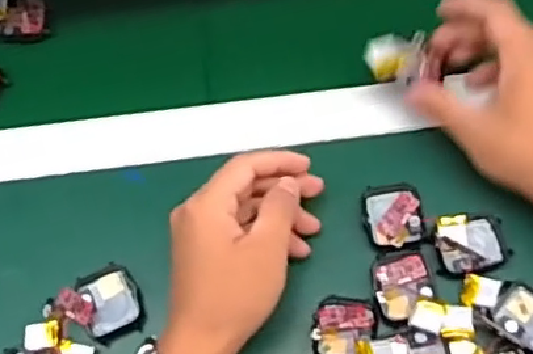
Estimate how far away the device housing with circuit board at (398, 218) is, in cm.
49.6
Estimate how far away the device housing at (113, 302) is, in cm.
48.7
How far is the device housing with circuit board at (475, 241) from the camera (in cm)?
48.5
